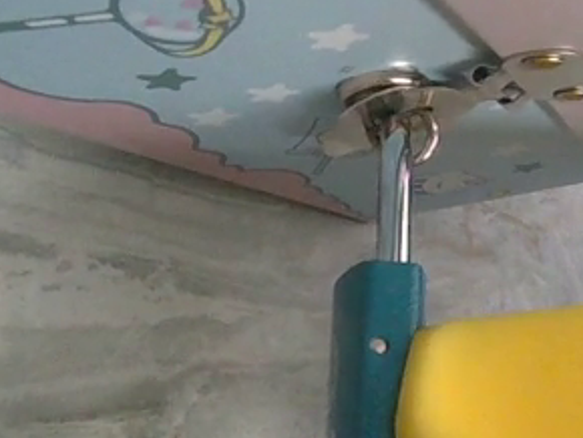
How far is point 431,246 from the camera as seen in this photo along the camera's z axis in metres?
0.225

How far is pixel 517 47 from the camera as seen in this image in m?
0.097

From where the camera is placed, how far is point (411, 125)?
109mm

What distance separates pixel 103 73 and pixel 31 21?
15mm

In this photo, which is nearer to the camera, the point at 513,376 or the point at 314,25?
the point at 513,376

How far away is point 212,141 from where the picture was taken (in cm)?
13.6

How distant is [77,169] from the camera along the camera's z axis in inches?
5.31

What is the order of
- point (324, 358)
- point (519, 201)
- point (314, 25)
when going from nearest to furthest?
point (314, 25), point (324, 358), point (519, 201)

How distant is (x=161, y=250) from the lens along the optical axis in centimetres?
14.6

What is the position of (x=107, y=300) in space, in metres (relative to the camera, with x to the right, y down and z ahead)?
(-0.031, 0.014, 0.134)

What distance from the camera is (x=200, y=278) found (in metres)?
0.152

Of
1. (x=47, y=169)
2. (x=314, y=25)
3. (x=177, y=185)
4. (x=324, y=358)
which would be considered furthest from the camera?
(x=324, y=358)

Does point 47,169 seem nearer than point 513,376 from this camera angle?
No

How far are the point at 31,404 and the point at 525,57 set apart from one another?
87mm

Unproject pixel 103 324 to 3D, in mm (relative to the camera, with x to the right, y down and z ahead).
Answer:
(-31, 18, 133)

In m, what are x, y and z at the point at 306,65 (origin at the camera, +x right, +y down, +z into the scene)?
(0.002, -0.020, 0.105)

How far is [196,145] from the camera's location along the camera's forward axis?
13.7 cm

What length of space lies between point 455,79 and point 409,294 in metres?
0.033

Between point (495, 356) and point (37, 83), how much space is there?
0.073 meters

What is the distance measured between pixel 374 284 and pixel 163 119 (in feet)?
0.162

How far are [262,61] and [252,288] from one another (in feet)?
0.224

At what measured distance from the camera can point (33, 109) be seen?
0.400ft

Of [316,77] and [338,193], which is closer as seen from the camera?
[316,77]
